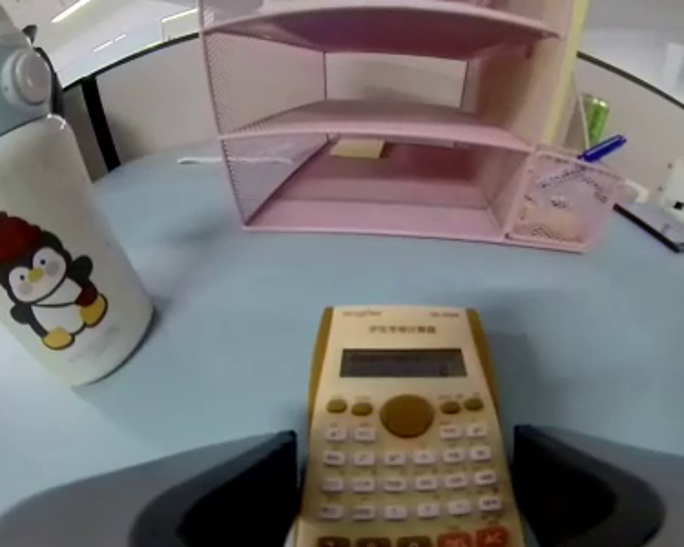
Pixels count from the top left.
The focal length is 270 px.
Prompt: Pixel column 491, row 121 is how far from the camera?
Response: Approximately 9.7 inches.

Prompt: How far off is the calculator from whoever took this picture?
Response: Approximately 2.4 inches.

